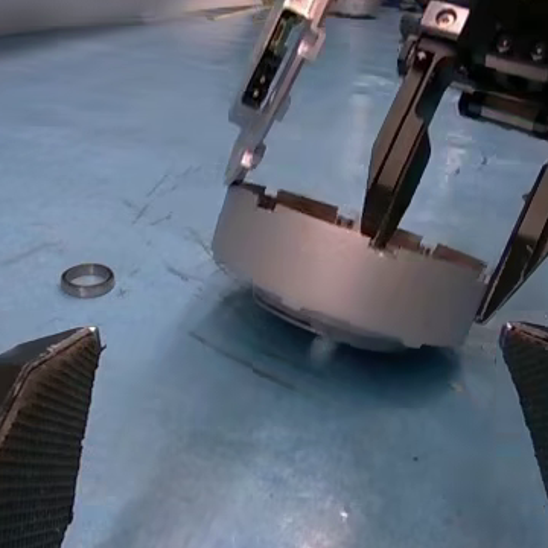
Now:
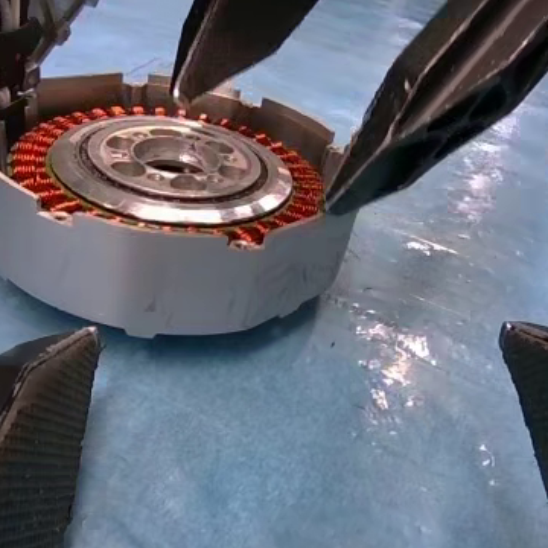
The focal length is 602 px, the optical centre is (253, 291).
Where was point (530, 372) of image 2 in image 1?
on the gripper
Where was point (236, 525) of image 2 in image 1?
out of view
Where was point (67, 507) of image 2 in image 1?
on the gripper
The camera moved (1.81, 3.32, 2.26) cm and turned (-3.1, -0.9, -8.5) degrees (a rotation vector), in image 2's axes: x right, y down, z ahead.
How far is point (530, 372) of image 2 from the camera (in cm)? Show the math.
In image 1: it moves with the camera, so can't triangulate
Depth by eye ≈ 9.6 cm
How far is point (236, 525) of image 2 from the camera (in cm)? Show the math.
In image 1: out of view, so can't triangulate
Depth by eye ≈ 9.8 cm
